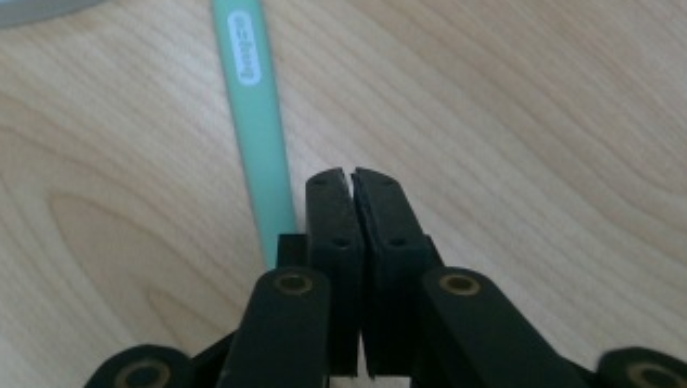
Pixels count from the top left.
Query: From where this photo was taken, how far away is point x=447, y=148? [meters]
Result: 0.150 meters
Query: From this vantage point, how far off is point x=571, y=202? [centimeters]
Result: 15.2 centimeters
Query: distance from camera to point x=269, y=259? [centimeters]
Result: 13.4 centimeters
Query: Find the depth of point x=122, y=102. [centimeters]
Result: 13.7 centimeters
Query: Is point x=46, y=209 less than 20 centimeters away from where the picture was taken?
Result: Yes
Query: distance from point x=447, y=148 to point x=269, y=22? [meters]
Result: 0.069 meters
